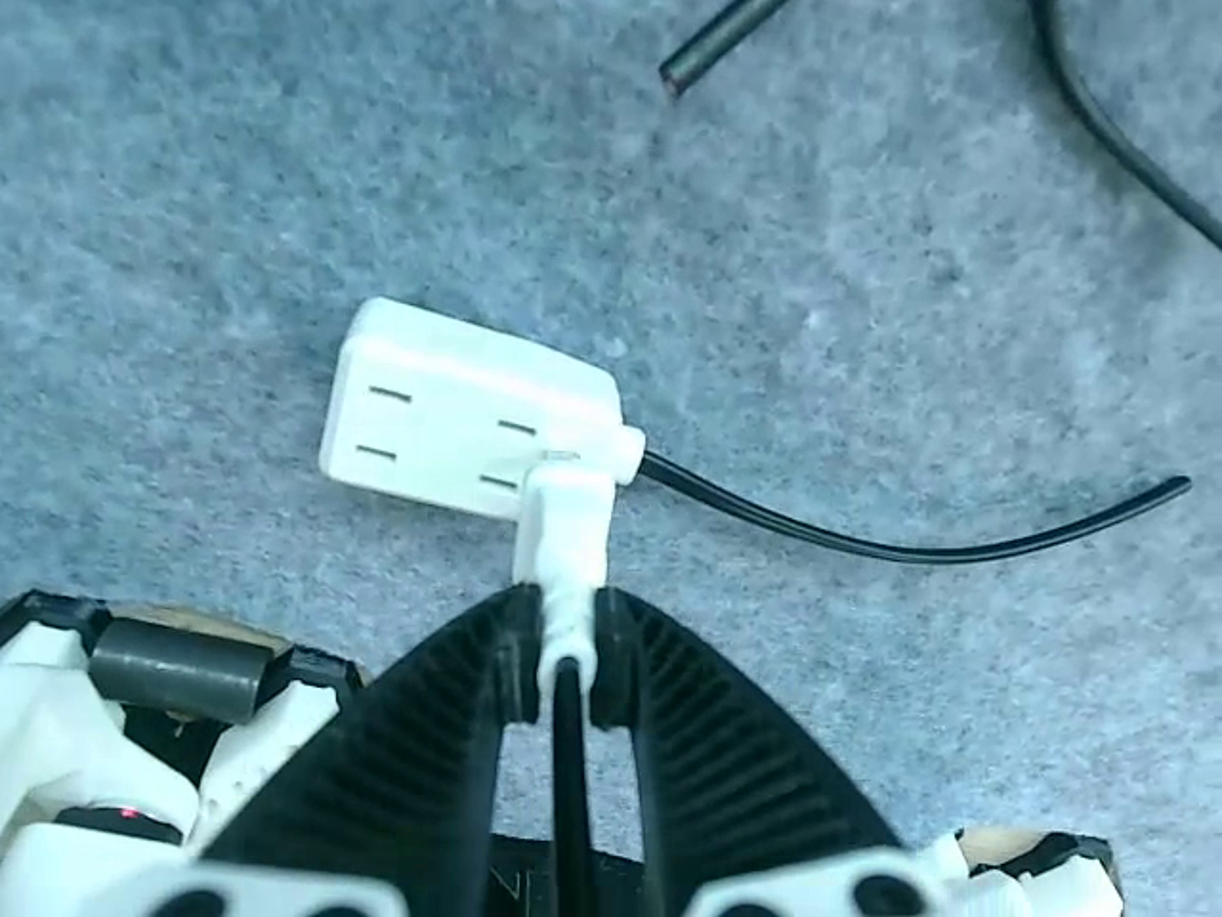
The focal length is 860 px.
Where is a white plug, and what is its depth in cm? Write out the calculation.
Pixel: (447, 405)
Edges: (334, 381), (637, 468)
Apparent span = sqrt((637 - 334)**2 + (468 - 381)**2) = 315 px
True span ~ 5.4 cm
Depth = focal length * true span / apparent span = 860 * 5.4 / 315 = 14.7 cm
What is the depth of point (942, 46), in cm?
13.8
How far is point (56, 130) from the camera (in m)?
0.13
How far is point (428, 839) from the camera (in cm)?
8.3
